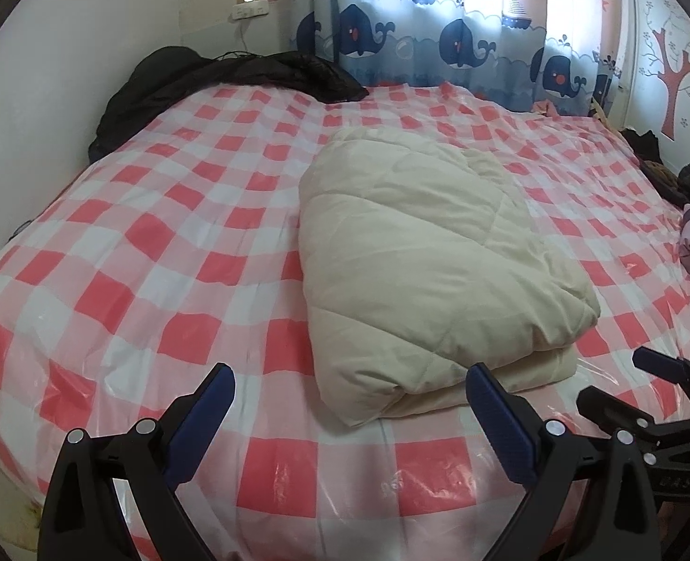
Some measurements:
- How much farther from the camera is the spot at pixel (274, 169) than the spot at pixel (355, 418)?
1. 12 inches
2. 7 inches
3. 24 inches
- 1
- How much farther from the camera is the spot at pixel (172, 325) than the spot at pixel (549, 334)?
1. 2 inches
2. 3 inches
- 2
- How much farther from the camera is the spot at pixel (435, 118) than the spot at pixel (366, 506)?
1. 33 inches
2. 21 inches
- 2
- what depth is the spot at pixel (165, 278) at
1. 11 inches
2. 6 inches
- 1
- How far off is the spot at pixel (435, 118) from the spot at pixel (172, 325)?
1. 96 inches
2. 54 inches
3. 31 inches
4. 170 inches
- 3
